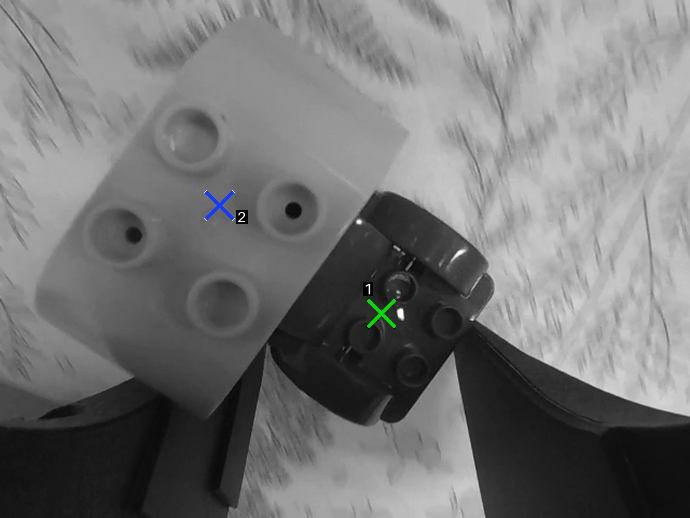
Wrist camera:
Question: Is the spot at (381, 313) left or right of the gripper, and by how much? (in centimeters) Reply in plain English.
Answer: Centering the tool tip on the spot at (381, 313) calls for a sideways translation of 0.6cm right.

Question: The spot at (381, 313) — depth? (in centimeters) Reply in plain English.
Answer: The spot at (381, 313) sits 11.3cm from the camera.

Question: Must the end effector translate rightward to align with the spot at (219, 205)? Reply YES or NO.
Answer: NO

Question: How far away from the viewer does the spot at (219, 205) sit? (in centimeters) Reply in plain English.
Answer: The spot at (219, 205) lies at roughly 6.8cm from the camera.

